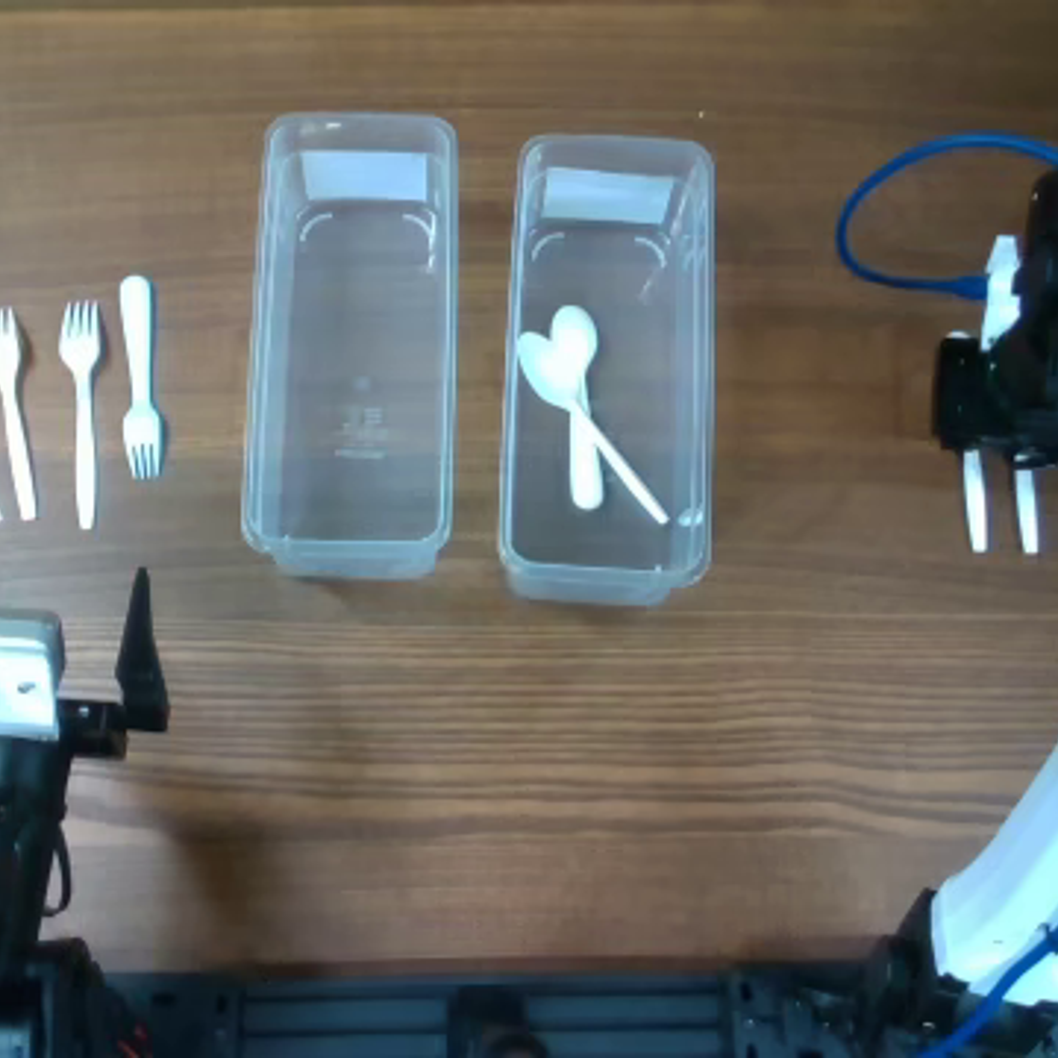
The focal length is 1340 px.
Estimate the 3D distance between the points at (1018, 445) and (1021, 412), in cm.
4.3
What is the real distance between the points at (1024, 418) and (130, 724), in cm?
56.7
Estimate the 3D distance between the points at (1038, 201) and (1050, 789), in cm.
37.7
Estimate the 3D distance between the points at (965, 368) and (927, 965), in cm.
38.6
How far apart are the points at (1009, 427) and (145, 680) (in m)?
0.554
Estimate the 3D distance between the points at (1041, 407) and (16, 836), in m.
0.635
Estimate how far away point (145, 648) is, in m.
0.705
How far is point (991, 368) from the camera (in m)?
0.828
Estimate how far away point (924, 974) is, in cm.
69.1
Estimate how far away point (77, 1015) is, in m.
0.695
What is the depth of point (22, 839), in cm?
66.5
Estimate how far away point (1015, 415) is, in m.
0.830
